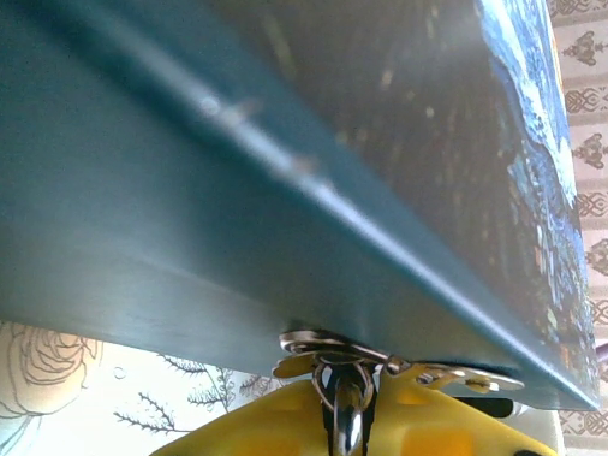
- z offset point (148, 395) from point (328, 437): 5.6 cm.
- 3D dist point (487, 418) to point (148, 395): 8.9 cm.
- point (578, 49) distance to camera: 60.7 cm.
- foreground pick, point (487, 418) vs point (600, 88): Point (487, 418).
